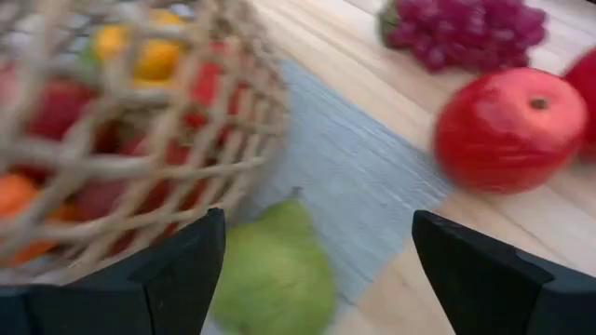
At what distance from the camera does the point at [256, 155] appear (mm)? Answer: 193 millimeters
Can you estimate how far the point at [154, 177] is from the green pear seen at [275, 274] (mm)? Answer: 74 millimeters
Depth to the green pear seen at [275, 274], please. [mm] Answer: 150 millimeters
